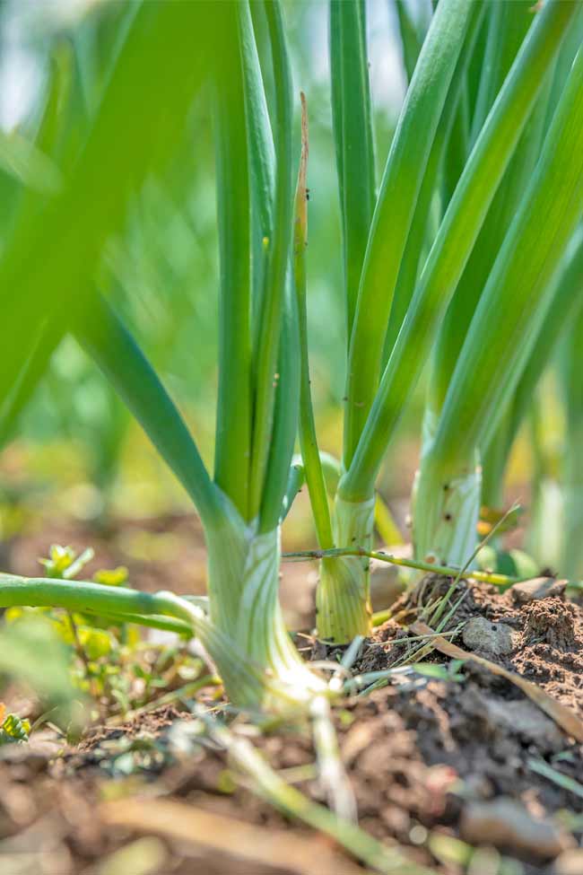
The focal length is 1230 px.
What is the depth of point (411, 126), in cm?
42.6
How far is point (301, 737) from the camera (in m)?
0.356
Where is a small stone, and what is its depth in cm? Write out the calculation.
Pixel: (512, 828)
Edge pixels: (462, 815), (572, 845)
Span in the image = sqrt((572 - 462)^2 + (845 - 815)^2) = 114 px
Physical span ≈ 3.0 cm
Depth = focal length * physical span / span in the image = 1230 * 3.0 / 114 = 32.4 cm
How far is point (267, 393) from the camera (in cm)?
40.1
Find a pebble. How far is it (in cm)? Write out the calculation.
Pixel: (488, 636)
Edge pixels: (464, 629), (513, 644)
Span in the image = sqrt((513 - 464)^2 + (644 - 629)^2) = 51 px
Physical span ≈ 1.8 cm
Depth = focal length * physical span / span in the image = 1230 * 1.8 / 51 = 43.4 cm
